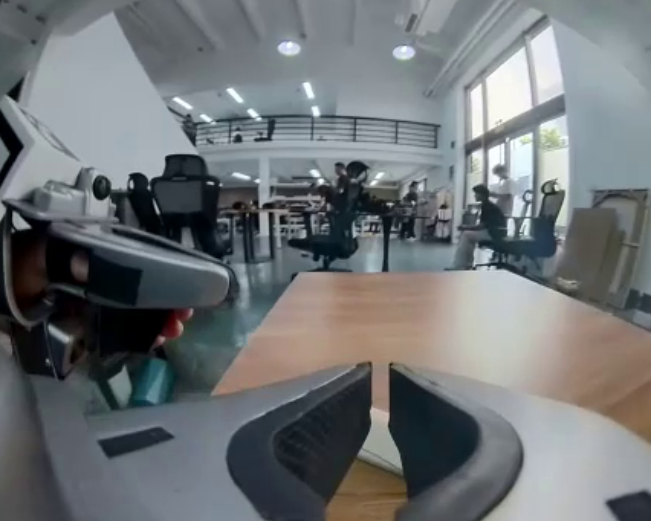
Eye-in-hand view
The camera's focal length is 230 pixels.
At what distance from the camera does the spot at column 500, row 216 appear, in cm? -> Estimated at 229 cm.
Need the closer of the spot at column 202, row 167 and the spot at column 402, row 145 to the camera. -> Should be the spot at column 202, row 167.
What is the distance between the spot at column 202, row 167 and the spot at column 286, row 327, measured point to point, in cm? -> Around 149 cm, point to point.
distance camera the spot at column 286, row 327
[cm] -> Roughly 51 cm.
depth from camera for the spot at column 477, row 236
[cm] -> The spot at column 477, row 236 sits about 245 cm away.
What's the 3D distance the spot at column 483, row 156 to the spot at column 477, row 236, in cm? -> Roughly 290 cm.
